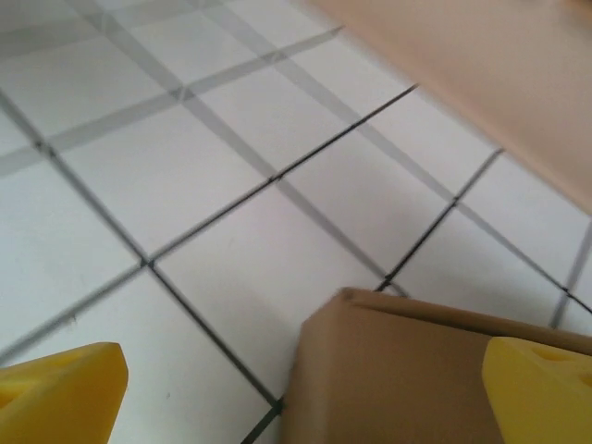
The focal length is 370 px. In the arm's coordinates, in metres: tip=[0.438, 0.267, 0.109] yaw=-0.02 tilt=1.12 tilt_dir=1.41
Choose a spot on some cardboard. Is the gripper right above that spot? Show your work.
Cardboard: pixel (387, 369)
Where the gripper would land: (246, 420)
Error right in the picture ≈ 0.046 m
Error up in the picture ≈ 0.012 m
Picture right, in the arm's axes = (cos(yaw), sin(yaw)) = (cos(-0.02), sin(-0.02)) = (1.000, -0.020)
Picture up, in the arm's axes = (-sin(yaw), cos(yaw)) = (0.020, 1.000)
Move = error right · picture right + error up · picture up = 0.046 · (1.000, -0.020) + 0.012 · (0.020, 1.000) = (0.046, 0.011) m
Goal = tip + move = (0.438, 0.267) + (0.046, 0.011) = (0.484, 0.278) m
Distance to move = √(0.046² + 0.011²) = 0.047 m
Lined up (within 0.02 m)? 0.047 ≥ 0.02, so no
